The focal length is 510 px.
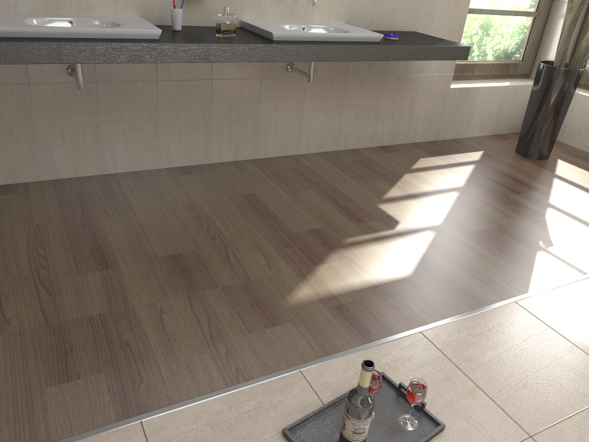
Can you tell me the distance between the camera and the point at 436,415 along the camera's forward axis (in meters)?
1.52

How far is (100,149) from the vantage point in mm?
2720

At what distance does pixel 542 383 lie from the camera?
1.68m

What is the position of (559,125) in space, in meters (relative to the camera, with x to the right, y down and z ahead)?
(1.86, -0.67, 3.58)

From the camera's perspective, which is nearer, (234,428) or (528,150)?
(234,428)

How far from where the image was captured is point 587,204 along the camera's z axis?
3053mm

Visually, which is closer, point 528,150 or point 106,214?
point 106,214

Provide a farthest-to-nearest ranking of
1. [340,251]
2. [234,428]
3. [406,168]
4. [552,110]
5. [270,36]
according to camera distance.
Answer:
[552,110]
[406,168]
[270,36]
[340,251]
[234,428]

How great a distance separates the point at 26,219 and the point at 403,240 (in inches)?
68.4

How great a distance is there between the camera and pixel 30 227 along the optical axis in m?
2.24

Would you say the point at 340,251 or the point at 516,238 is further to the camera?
the point at 516,238

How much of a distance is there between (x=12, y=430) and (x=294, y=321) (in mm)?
913

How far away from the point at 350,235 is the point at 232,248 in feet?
1.91

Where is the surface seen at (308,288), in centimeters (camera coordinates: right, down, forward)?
(5, 27, 203)

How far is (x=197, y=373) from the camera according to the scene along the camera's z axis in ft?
5.17

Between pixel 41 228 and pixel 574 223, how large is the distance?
2.71 meters

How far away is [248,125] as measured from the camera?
10.1 ft

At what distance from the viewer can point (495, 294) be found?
6.92ft

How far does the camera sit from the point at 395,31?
321 cm

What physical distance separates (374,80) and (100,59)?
6.11 ft

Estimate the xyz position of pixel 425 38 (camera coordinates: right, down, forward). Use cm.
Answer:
(79, -109, 305)

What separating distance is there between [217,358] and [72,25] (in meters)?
1.65

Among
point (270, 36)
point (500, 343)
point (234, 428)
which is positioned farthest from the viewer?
point (270, 36)
